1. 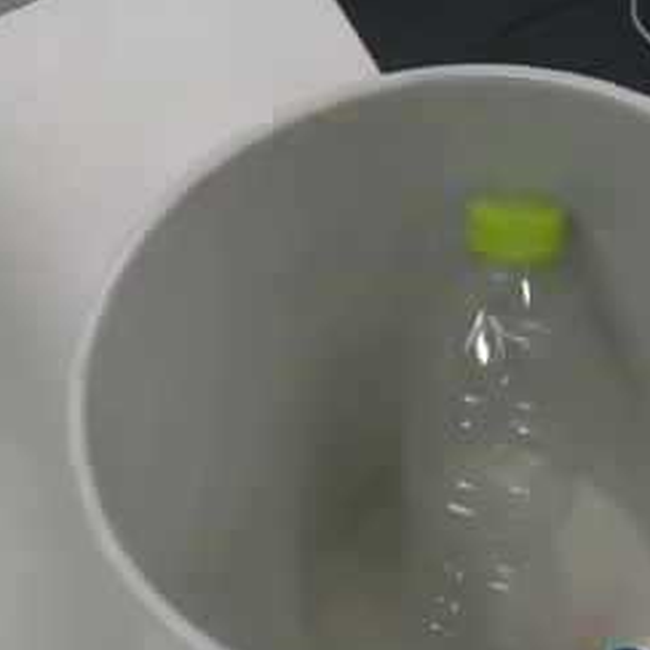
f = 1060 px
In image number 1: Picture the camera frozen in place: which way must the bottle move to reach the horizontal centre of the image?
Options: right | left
left
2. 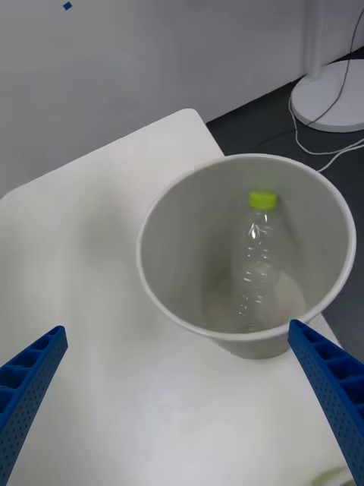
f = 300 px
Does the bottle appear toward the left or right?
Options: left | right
right
